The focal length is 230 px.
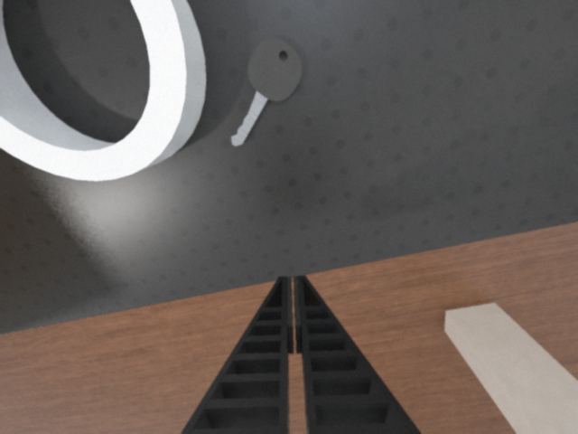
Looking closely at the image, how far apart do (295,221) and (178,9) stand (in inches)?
4.29

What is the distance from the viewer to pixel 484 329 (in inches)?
50.42

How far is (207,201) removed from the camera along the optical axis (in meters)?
0.14

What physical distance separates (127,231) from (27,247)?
71 mm

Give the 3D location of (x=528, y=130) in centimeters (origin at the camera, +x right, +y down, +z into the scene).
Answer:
(12.6, -4.5, 12.0)

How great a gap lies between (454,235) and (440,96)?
8.6 centimetres

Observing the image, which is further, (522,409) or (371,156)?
(522,409)

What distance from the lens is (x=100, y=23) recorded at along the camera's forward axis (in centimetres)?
10.1

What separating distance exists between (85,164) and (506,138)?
21.0 cm

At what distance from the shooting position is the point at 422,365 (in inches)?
65.96

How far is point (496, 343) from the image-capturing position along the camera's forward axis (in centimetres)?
120.7

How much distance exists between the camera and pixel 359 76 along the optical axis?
0.11 metres

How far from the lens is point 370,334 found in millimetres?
1530

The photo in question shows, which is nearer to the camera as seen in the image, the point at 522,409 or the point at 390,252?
the point at 390,252

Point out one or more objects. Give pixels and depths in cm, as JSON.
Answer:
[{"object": "key", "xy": [269, 80], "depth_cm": 10.7}]

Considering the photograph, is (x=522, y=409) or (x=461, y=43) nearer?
(x=461, y=43)

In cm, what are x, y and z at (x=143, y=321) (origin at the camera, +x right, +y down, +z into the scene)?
(-94.1, 67.3, 147.6)

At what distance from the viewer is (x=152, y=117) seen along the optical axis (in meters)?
0.10
